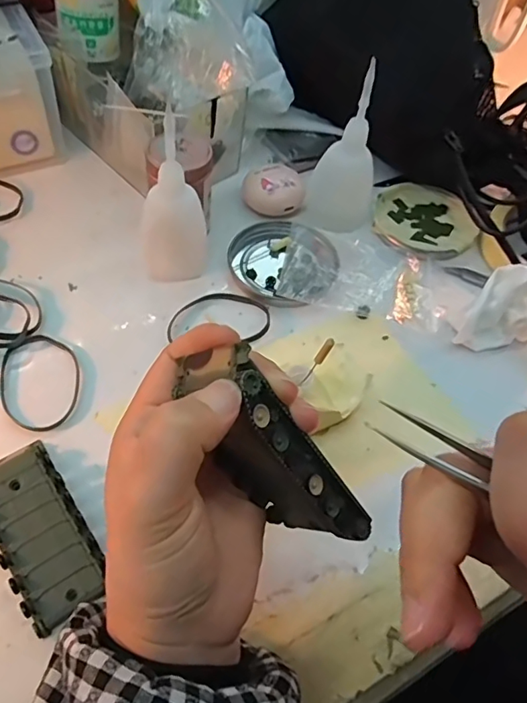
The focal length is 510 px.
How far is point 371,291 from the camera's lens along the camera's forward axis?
0.368 meters

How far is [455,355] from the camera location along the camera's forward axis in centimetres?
35.3

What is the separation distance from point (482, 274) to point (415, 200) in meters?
0.090

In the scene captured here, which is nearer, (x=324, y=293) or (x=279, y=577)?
(x=279, y=577)

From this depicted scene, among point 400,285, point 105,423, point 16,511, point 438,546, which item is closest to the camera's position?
point 438,546

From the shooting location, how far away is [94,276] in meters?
0.362

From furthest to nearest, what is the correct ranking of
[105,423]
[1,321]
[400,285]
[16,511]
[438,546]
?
[400,285], [1,321], [105,423], [16,511], [438,546]

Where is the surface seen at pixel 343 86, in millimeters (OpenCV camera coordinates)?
(65, -219, 455)

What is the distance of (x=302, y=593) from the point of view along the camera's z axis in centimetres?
24.8

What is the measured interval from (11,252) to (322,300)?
22.8 centimetres

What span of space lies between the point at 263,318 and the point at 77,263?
14.2cm

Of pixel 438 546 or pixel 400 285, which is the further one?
pixel 400 285

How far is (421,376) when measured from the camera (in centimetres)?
33.9

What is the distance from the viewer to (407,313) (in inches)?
14.35

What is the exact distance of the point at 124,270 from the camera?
1.207 ft

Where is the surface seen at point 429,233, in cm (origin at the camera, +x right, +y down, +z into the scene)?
(13.0, -9.1, 42.6)

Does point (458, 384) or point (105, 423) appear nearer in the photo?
point (105, 423)

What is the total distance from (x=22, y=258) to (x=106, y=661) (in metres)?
0.299

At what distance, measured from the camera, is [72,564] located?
0.762ft

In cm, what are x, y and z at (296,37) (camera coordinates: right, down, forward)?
(2.5, -26.0, 45.7)

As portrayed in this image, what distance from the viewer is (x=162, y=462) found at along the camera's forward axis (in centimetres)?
14.8

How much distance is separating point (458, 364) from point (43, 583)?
28.1 centimetres

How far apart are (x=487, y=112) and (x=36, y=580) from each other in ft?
1.461
